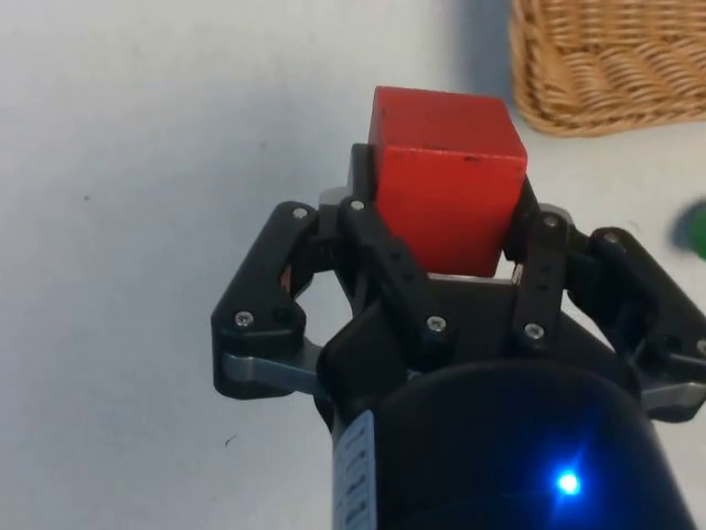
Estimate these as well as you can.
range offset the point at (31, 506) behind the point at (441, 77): 0.162 meters
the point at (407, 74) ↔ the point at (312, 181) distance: 0.088 meters
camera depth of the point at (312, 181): 0.427 meters
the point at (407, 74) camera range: 0.396 meters
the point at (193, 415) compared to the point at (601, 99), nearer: the point at (601, 99)
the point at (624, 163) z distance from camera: 0.435 meters
